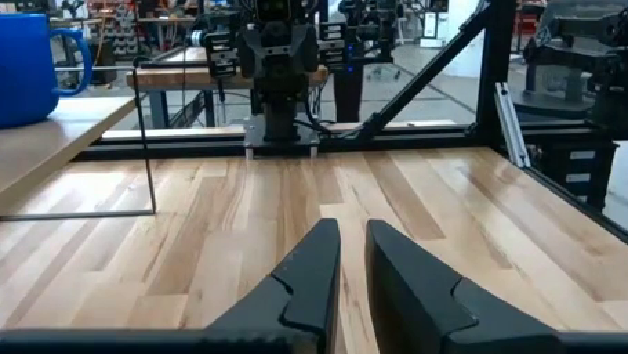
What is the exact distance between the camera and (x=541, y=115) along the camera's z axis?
2.19 m

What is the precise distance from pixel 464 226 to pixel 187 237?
0.32 m

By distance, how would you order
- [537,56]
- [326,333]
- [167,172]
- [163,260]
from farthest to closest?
[537,56] → [167,172] → [163,260] → [326,333]

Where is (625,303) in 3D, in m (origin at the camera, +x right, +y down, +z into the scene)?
(0.274, 0.111, 0.390)

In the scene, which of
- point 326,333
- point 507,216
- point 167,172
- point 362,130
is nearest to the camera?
point 326,333

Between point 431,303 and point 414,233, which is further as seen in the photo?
point 414,233

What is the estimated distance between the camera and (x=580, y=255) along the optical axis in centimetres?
45.9

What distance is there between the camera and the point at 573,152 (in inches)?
31.96

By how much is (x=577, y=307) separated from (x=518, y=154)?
0.37 meters

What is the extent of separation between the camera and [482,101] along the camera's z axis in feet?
2.50

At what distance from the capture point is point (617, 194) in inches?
94.59

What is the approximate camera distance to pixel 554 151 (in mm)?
807

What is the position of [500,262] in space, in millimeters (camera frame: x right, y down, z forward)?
(189, 86, 452)

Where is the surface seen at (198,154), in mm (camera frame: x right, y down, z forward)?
(-198, -39, 765)

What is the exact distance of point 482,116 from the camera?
0.77 m

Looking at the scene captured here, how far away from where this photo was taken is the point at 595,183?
84.5cm

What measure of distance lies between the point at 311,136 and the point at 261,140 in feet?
0.28

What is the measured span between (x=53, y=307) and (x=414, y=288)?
426 mm

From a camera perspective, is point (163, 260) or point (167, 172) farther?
point (167, 172)

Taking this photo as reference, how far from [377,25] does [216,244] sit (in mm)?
351

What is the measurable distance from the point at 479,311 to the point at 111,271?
45.6 centimetres

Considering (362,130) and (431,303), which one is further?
(362,130)

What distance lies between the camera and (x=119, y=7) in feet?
16.30
